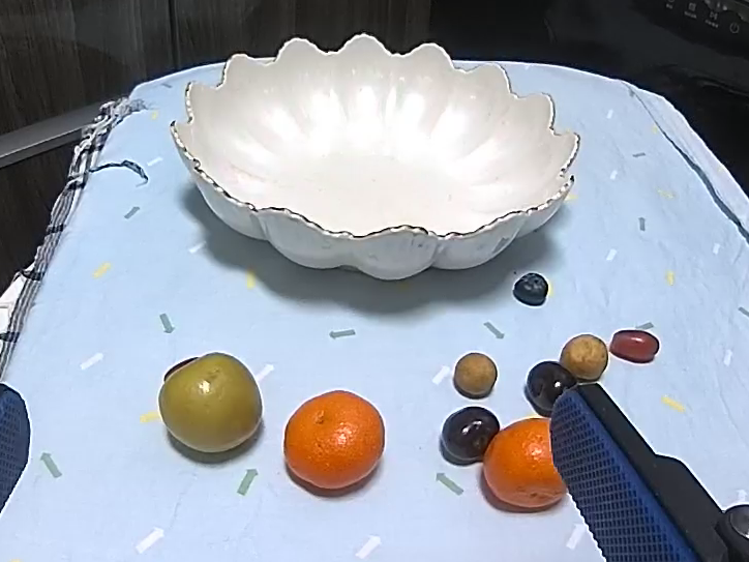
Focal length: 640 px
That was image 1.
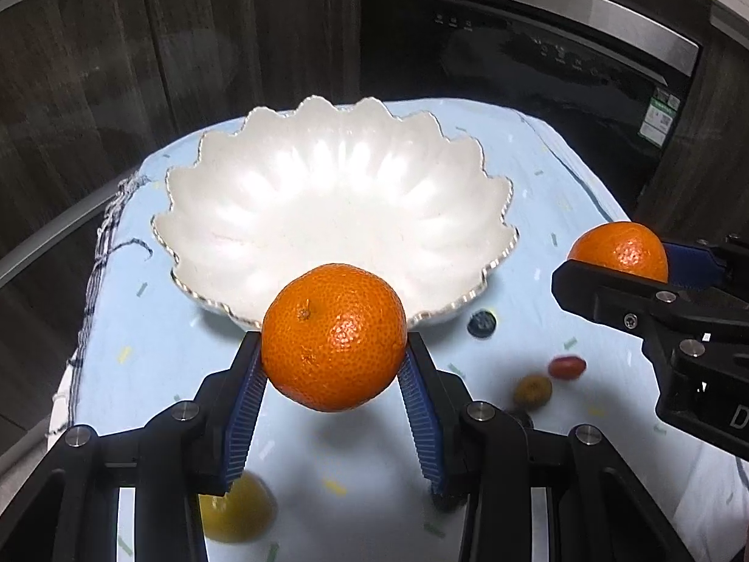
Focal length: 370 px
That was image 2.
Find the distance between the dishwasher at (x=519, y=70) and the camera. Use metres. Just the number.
0.497
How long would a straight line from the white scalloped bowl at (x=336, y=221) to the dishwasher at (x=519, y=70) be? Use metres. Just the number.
0.423
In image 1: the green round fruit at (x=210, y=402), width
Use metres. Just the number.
0.048
